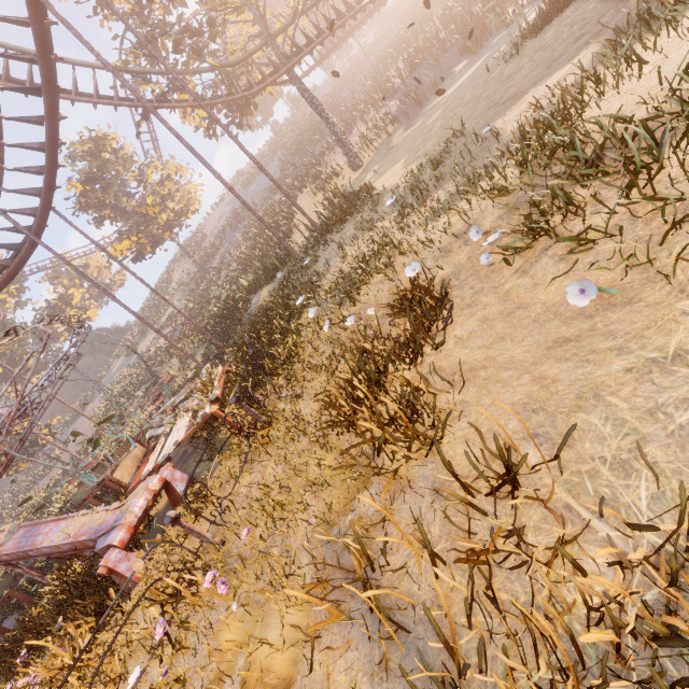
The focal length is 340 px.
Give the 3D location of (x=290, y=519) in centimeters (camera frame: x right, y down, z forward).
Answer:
(-54, 174, 343)

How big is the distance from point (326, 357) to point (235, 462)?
2280mm

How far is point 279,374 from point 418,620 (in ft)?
17.0

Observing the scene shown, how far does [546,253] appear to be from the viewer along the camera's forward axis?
3318 millimetres

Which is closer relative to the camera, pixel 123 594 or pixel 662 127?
pixel 662 127

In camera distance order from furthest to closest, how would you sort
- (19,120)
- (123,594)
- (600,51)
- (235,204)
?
(235,204)
(19,120)
(600,51)
(123,594)

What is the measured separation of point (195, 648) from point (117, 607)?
290 cm

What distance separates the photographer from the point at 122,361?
54125mm

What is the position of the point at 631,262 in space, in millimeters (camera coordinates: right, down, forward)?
(2090, -600, 2510)

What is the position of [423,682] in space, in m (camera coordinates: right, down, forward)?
(0.42, 1.78, 1.82)

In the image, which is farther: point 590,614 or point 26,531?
point 26,531

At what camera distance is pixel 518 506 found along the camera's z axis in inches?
79.7

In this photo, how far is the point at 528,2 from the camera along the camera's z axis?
635 inches

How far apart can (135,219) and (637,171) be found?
198ft

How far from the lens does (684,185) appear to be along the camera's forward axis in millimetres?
2379

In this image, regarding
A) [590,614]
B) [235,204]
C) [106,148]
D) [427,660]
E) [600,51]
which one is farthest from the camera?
[235,204]

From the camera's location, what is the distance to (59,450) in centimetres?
3947

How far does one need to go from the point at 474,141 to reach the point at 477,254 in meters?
5.07

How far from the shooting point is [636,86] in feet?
11.6

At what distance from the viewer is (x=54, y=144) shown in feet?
39.5

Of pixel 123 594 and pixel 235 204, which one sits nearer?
pixel 123 594

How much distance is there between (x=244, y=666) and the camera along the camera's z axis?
2.65m

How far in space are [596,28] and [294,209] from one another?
25.1 m
